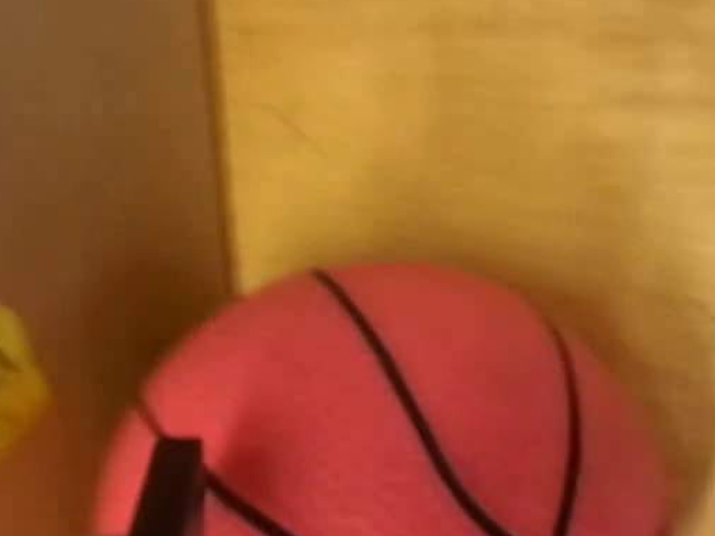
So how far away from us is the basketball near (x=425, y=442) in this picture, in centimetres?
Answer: around 18.5 cm
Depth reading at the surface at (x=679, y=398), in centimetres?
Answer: around 23.8 cm
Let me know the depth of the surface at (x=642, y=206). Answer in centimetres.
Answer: around 22.9 cm
